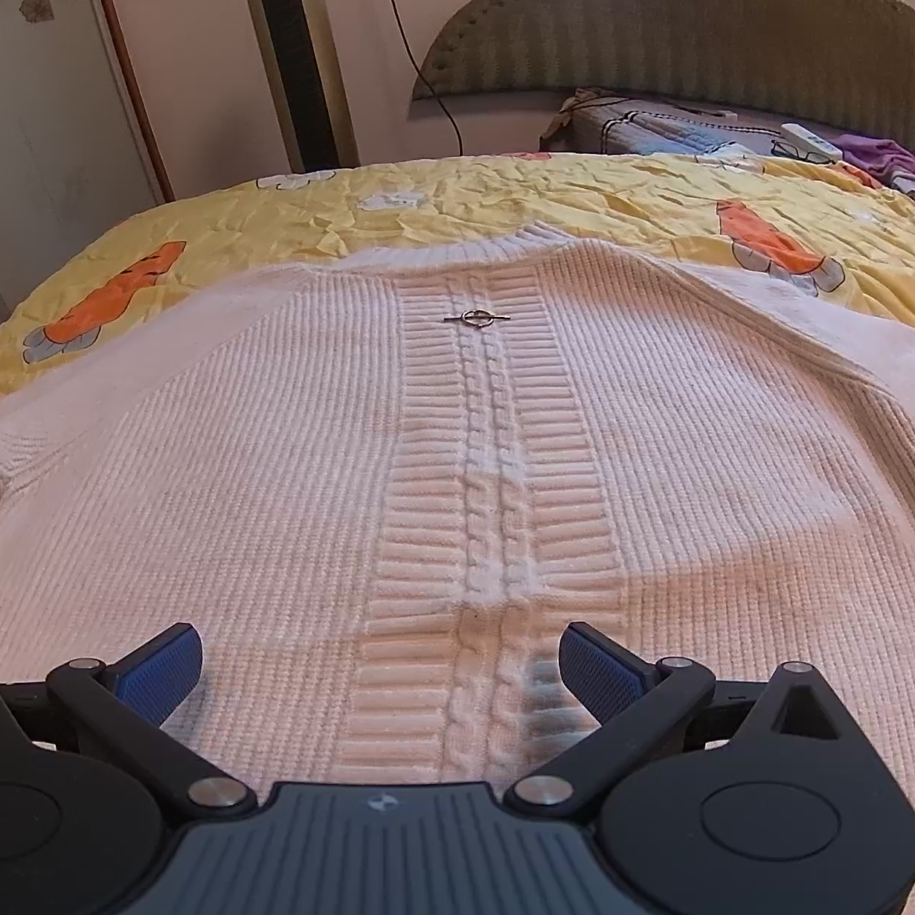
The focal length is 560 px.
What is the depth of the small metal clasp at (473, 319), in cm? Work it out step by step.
Physical size ≈ 3.9 cm
Edge pixels: (442, 319), (510, 319)
Size in the image = 510 - 442 = 68 px
Depth = focal length × physical size / size in the image = 560 × 3.9 / 68 = 32.1 cm
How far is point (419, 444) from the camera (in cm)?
23.7
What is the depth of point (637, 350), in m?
0.262
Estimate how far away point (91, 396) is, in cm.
29.2
